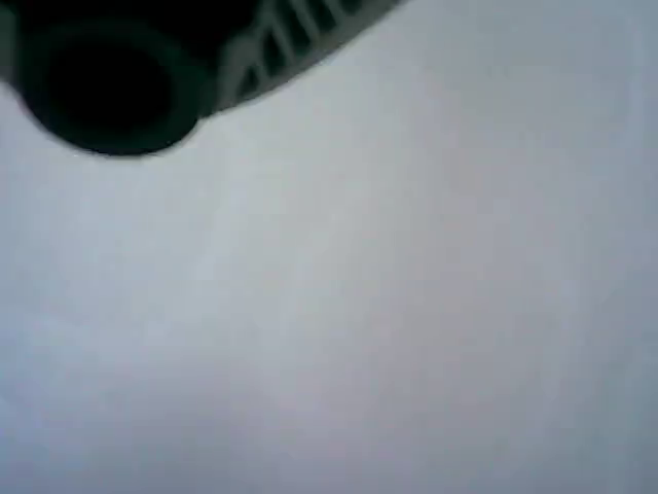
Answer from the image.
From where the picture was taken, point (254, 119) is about 19.9 cm away.
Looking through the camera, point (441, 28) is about 18.6 cm away.
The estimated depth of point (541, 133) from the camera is 19.7 cm.
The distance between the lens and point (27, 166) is 20.8 cm.
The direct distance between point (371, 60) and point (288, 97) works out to 3.7 cm.
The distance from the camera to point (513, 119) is 19.6 cm.
